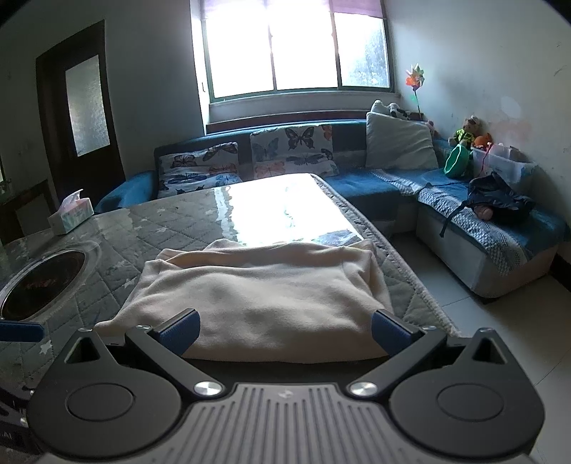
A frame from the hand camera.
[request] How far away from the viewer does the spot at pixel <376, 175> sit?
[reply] 1.76m
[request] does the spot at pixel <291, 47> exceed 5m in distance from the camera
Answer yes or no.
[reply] no
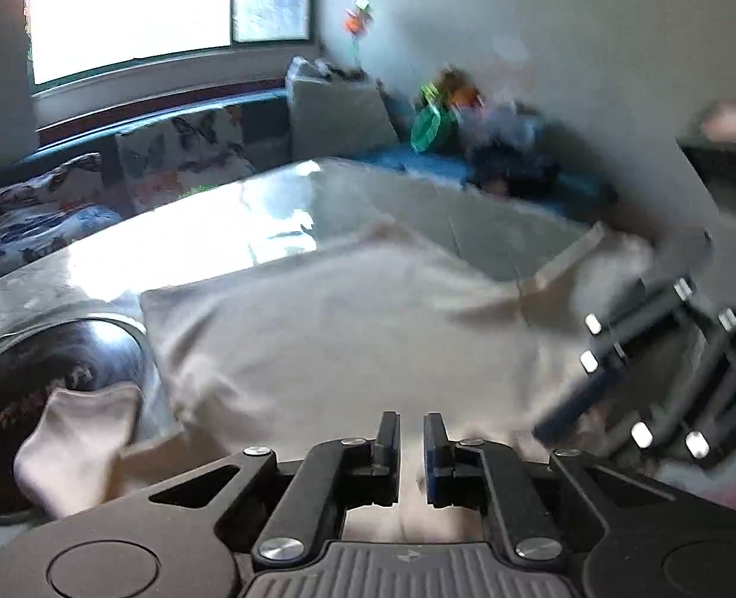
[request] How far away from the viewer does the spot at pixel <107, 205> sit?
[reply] 1.60m
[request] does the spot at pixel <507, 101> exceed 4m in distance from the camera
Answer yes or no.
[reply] no
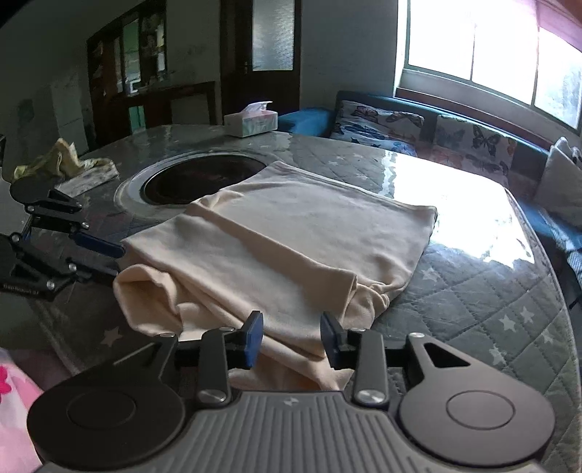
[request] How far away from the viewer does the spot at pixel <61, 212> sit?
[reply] 0.18m
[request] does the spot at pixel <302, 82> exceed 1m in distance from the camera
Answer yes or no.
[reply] yes
